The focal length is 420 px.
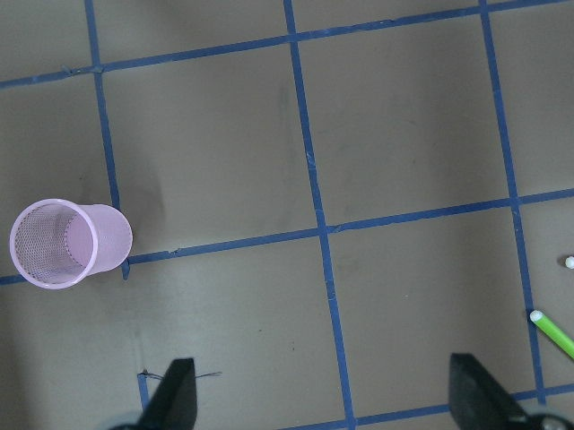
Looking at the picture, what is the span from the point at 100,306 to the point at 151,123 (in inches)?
9.22

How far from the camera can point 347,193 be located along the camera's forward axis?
51.0 cm

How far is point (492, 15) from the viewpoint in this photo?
0.508 metres

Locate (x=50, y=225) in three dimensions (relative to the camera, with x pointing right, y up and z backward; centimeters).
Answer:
(-26.7, -1.1, -46.7)

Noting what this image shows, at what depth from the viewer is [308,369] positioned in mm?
512

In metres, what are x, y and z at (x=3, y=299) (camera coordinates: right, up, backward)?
(-0.354, -0.105, -0.514)

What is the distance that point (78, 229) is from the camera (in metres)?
0.510

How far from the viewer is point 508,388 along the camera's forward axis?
511mm

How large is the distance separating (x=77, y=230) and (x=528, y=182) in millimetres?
555

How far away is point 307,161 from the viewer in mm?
510

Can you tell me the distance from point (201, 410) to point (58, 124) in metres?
0.393

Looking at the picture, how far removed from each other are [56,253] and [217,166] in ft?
0.690

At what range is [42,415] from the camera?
20.27 inches

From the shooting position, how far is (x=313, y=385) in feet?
1.681

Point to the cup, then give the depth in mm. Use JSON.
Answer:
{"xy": [67, 244], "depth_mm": 510}
